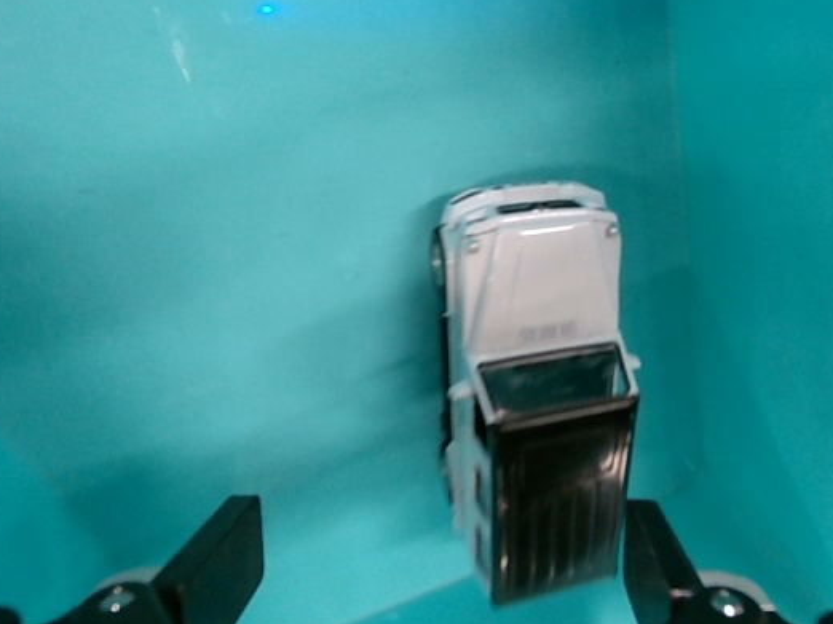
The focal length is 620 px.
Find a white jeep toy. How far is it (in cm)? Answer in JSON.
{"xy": [541, 396], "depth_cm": 16.1}
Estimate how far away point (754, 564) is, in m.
0.24
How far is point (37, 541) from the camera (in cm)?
17.9
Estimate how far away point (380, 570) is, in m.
0.24
